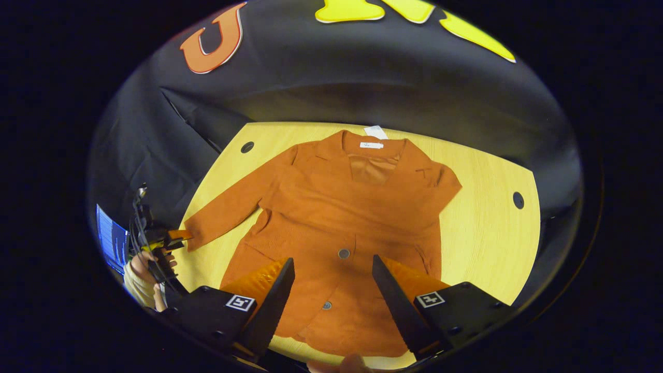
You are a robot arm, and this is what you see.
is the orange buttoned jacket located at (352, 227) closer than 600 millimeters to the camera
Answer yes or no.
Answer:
yes
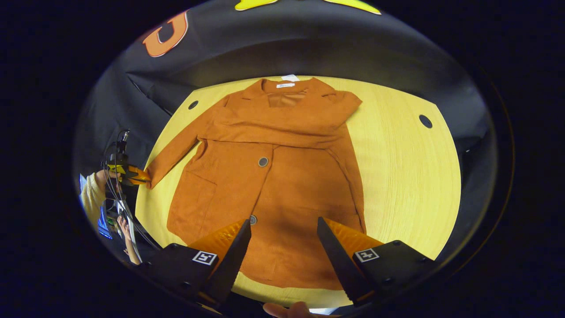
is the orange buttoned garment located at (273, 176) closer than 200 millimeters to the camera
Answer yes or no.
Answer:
no
